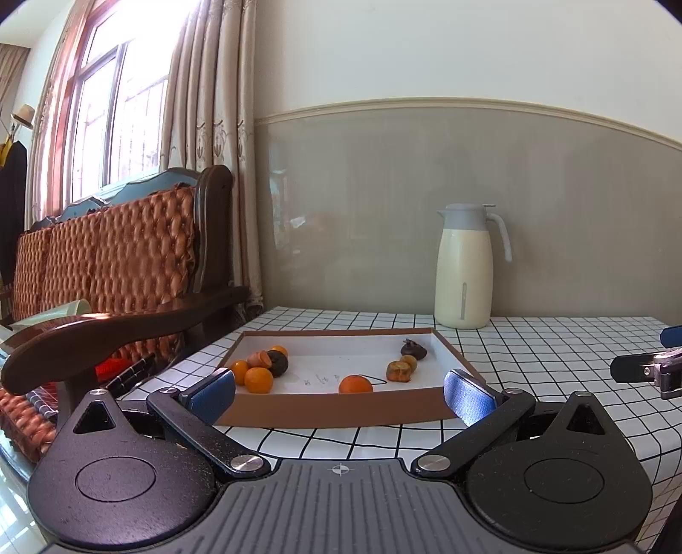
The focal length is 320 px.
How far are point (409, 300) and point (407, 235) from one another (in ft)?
0.550

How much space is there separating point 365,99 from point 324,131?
5.93 inches

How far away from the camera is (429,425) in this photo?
33.9 cm

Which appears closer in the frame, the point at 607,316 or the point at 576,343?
the point at 576,343

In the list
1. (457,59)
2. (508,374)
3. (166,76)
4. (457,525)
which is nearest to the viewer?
(457,525)

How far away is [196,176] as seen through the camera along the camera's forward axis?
2.636ft

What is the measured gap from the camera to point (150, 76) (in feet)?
3.418

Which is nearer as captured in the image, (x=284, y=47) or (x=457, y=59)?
(x=457, y=59)

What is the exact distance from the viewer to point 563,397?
0.353 metres

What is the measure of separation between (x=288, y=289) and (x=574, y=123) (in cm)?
96.5

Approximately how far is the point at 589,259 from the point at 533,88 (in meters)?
0.501

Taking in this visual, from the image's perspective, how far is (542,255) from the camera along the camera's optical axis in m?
0.709

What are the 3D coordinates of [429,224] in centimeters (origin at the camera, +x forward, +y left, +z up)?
(77.8, -22.4, 17.7)

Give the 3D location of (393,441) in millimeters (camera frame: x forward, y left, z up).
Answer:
(316, -56, -159)

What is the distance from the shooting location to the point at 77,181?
137.0cm

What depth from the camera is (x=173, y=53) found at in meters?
0.748

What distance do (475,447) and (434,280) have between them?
0.767m

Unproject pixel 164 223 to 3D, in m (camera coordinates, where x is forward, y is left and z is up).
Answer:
(0.762, 0.479, 0.194)

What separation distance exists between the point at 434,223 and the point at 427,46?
537 millimetres

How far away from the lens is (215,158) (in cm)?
83.0

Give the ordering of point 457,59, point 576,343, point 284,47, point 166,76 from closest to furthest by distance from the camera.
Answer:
point 576,343, point 457,59, point 284,47, point 166,76

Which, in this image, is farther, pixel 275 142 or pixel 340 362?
pixel 275 142

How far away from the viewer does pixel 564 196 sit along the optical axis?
2.172 ft
